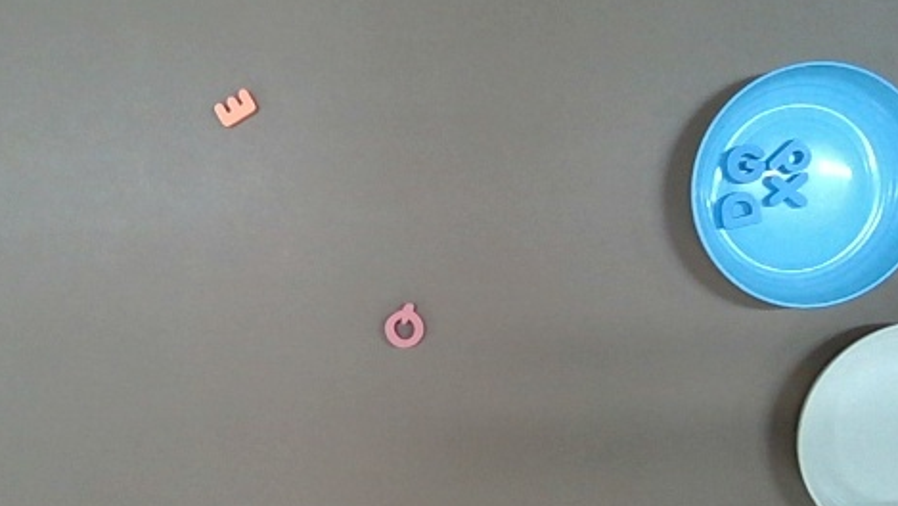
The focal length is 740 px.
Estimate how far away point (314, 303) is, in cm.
64.4
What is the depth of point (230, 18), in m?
0.619
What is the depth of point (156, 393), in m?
0.655
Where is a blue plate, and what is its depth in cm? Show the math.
Pixel: (812, 179)
Edge pixels: (796, 67), (830, 304)
Apparent span = sqrt((830 - 796)^2 + (304 - 67)^2) = 239 px
True span: about 19.6 cm
Depth = focal length * true span / apparent span = 740 * 19.6 / 239 = 60.7 cm
